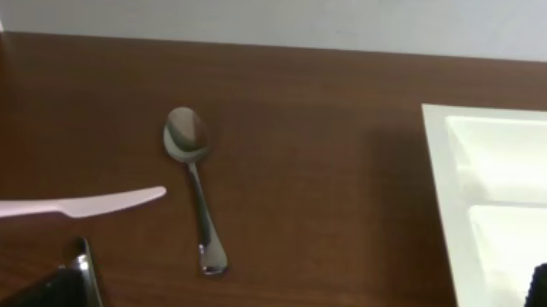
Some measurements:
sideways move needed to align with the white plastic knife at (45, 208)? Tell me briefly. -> 20.9 cm to the left or so.
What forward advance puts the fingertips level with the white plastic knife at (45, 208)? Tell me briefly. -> Around 22.6 cm forward.
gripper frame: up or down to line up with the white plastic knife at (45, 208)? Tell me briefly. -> Go down.
